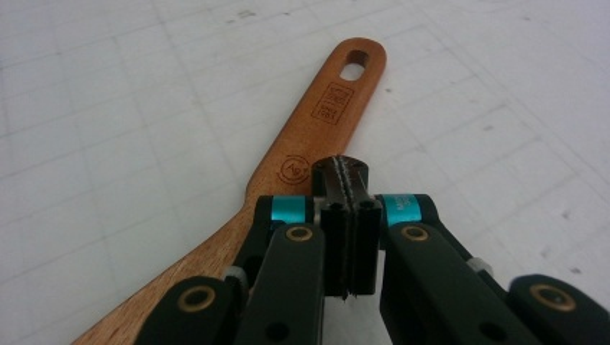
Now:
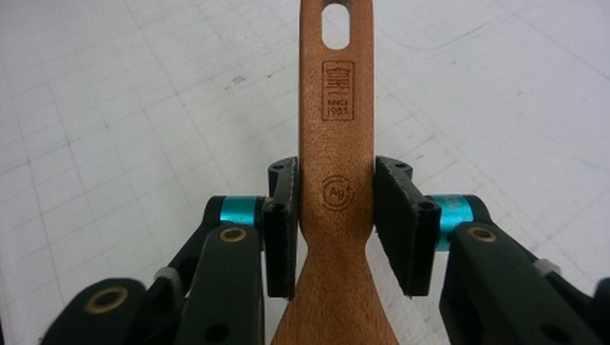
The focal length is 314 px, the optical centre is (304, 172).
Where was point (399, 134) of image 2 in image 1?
[459, 97]
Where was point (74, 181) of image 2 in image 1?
out of view
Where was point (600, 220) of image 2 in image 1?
out of view
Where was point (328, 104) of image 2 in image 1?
moved
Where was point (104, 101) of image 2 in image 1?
[62, 23]
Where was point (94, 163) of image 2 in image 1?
[32, 96]
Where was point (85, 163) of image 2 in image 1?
[19, 95]
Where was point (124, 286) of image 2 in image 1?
on the gripper
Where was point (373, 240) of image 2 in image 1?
hidden
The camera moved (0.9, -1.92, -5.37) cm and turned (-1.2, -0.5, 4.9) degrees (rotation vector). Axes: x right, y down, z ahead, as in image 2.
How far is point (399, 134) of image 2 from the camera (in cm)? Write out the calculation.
In image 1: (459, 97)
Lens distortion: small
With the camera's turn undone = (459, 97) rotated by (1.2, 0.5, -4.9) degrees = (456, 76)
Parallax in y = 76 - 134 = -58 px
Pixels from centre = 76 - 172 = -96 px
Depth = (focal length * move down - pixels from centre * move ahead) / parallax = (314 * (-1.92) - (-96) * (-5.37)) / (-58) = (-602.88 - 515.52) / (-58) = -1118.4 / (-58) = 19.3 cm
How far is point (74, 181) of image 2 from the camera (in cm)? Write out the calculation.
In image 1: out of view, so can't triangulate
Depth by eye ~ 17.9 cm
